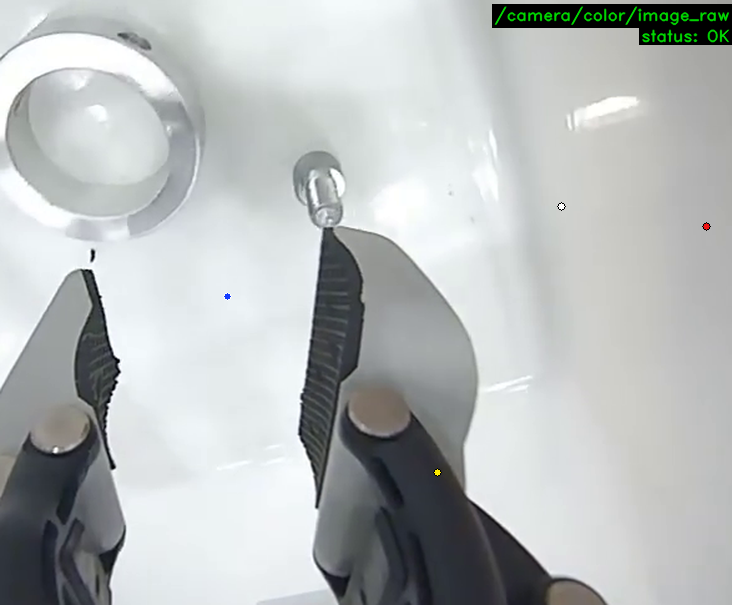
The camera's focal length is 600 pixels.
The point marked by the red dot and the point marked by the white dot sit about 4 cm from each other.
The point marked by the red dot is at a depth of 18 cm.
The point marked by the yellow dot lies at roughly 8 cm from the camera.
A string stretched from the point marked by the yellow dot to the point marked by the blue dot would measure 11 cm.
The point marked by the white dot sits 17 cm from the camera.
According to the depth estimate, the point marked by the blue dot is 17 cm from the camera.
